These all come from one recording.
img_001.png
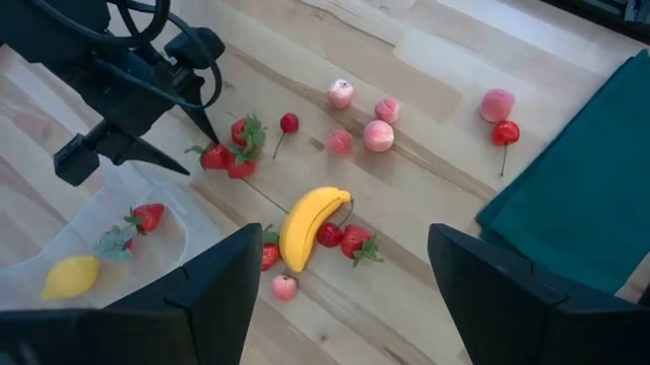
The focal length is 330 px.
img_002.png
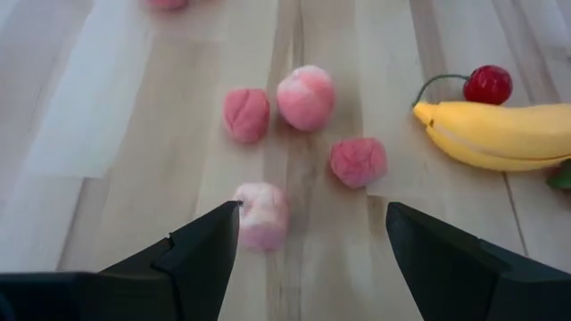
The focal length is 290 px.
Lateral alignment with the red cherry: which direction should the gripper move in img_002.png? Right
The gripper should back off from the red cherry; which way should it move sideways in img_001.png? Left
